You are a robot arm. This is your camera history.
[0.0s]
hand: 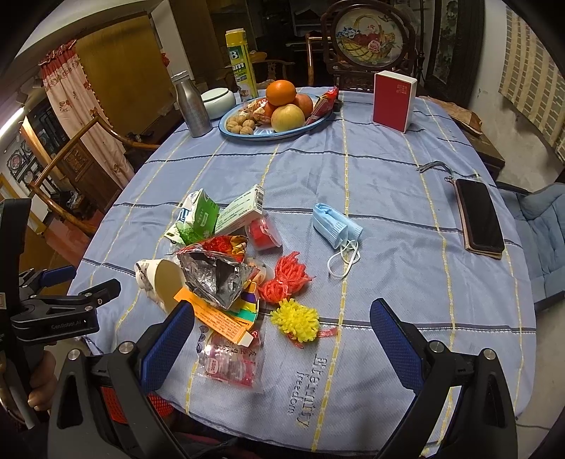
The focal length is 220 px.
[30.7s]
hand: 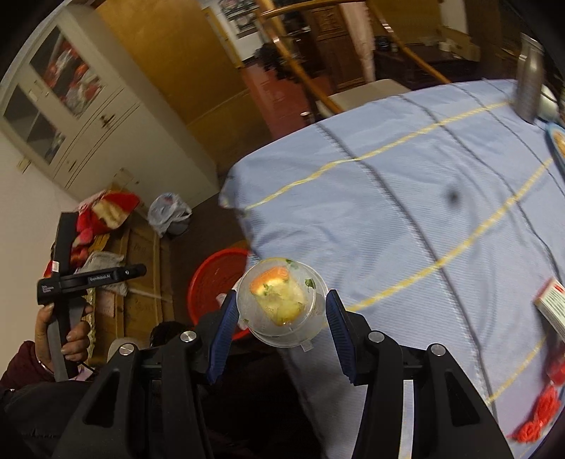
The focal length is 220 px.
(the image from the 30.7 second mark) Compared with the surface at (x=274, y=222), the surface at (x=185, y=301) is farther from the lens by 93.0 cm.
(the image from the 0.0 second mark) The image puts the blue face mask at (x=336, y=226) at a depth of 27.0 cm.
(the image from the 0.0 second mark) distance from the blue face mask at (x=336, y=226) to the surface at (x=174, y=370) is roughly 28.3 cm
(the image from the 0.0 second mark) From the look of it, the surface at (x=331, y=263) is 28.1 cm from the camera.
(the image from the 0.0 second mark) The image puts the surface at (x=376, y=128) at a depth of 46.0 cm.
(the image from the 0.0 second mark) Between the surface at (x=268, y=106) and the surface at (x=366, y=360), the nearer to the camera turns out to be the surface at (x=366, y=360).
